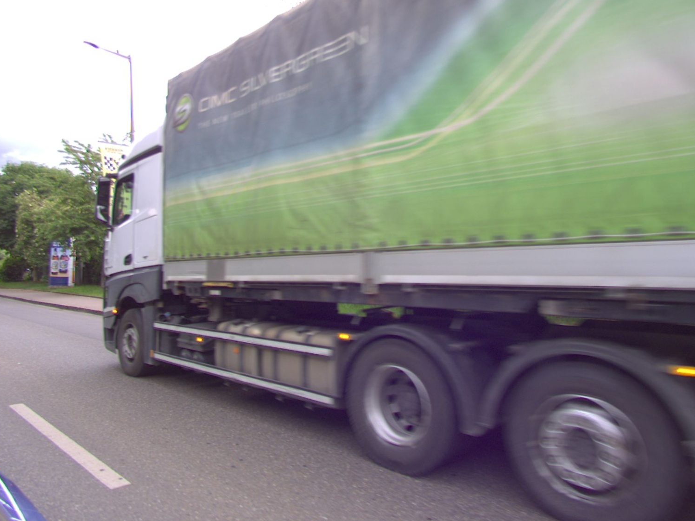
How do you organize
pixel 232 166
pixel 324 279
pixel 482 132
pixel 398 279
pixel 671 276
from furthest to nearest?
pixel 232 166 > pixel 324 279 > pixel 398 279 > pixel 482 132 > pixel 671 276

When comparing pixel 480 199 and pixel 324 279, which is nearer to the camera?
pixel 480 199

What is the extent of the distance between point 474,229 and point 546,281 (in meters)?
0.60

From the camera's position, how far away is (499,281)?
284cm

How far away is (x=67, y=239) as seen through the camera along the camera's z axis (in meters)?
26.8

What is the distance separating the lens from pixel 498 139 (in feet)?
9.61

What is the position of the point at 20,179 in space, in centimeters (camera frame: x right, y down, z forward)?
(-2609, -627, 3837)

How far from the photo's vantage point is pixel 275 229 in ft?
14.6

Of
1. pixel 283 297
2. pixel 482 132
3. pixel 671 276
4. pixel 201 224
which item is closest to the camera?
pixel 671 276

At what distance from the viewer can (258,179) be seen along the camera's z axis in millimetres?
4552

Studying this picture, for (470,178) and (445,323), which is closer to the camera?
(470,178)

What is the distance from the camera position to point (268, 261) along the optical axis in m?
4.52

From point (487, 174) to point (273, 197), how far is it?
2177mm

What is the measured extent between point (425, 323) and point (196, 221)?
3.05m

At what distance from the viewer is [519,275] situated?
271 centimetres

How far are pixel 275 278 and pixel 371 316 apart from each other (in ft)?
4.84

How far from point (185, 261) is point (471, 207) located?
13.0 ft

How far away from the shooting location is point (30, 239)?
33.4 metres

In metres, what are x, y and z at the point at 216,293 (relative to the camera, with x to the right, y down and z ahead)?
(-1.44, 0.35, 5.19)

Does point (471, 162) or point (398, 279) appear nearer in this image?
point (471, 162)

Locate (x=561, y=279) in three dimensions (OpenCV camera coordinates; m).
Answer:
(1.21, 0.11, 2.55)

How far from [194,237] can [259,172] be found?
1.51m

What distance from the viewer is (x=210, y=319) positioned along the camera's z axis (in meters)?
5.64
